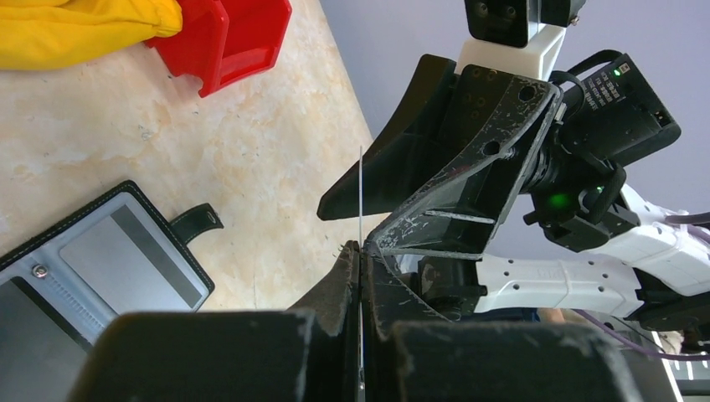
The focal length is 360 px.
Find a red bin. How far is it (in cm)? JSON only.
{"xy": [220, 60], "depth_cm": 28.1}
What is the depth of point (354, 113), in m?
0.641
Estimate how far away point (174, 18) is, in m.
0.253
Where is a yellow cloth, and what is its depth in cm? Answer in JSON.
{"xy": [58, 33], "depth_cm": 19.1}
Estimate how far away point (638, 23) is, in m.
0.542
